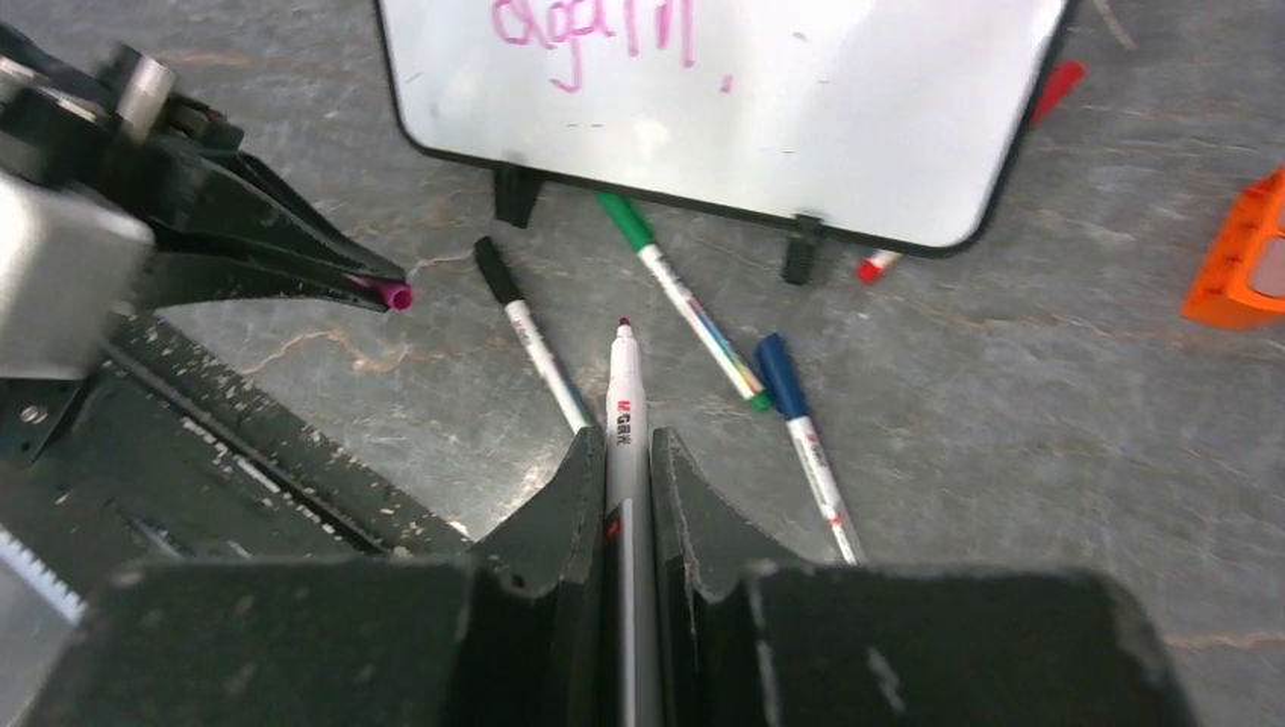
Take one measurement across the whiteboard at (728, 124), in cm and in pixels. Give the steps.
Physical size ~ 29.2 cm
Endpoints: (402, 124), (1020, 124)
Size in the image = 1020 - 402 = 618 px
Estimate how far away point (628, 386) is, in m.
0.162
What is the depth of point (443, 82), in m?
0.326
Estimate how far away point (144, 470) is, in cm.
37.7
